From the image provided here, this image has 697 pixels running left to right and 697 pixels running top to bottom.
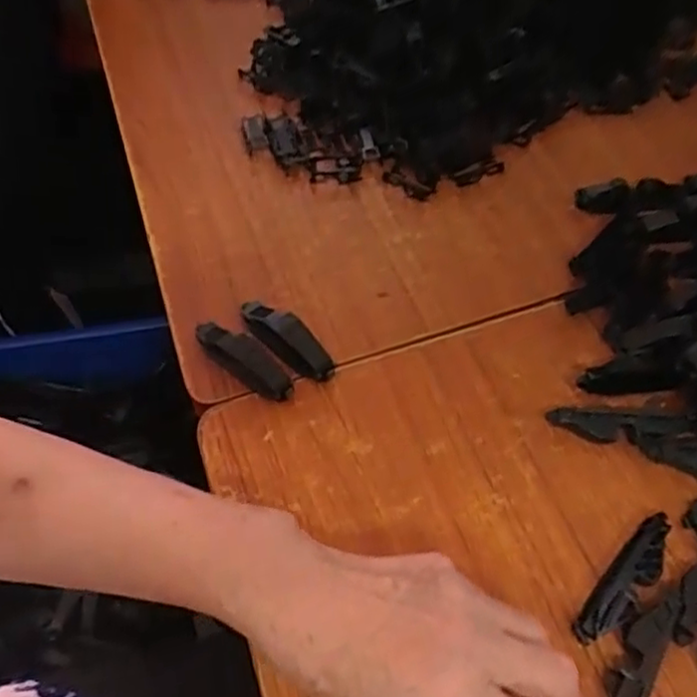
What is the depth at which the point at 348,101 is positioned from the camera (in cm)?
56.0

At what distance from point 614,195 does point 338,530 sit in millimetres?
310

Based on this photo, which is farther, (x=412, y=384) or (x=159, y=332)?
(x=159, y=332)

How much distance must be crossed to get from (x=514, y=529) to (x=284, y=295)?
21.4 cm

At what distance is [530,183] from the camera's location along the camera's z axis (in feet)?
1.695

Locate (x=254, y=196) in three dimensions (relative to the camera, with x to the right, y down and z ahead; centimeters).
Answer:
(-7.2, -11.7, 52.9)

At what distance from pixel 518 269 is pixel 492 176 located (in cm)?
9.1

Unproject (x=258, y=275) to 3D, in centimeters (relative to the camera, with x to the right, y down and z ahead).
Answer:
(-6.4, -5.2, 48.5)

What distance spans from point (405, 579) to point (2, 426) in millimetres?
194

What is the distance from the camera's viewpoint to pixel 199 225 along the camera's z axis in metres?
0.520

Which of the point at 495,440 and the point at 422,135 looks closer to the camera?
the point at 495,440

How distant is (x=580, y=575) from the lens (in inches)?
14.27

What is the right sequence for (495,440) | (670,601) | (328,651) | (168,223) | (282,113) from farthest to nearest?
1. (282,113)
2. (168,223)
3. (495,440)
4. (670,601)
5. (328,651)

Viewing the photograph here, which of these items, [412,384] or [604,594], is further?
[412,384]

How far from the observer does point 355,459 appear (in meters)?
0.401

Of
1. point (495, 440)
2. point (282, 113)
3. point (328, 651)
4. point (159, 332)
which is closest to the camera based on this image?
point (328, 651)

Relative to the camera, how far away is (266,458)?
0.401m

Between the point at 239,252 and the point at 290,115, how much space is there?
156 mm

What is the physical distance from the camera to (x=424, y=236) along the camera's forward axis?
1.637 ft

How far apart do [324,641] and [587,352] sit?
0.839ft

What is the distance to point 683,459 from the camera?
388 mm

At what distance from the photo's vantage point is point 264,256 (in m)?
0.496

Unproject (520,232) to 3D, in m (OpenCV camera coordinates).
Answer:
(0.123, -0.083, 0.492)
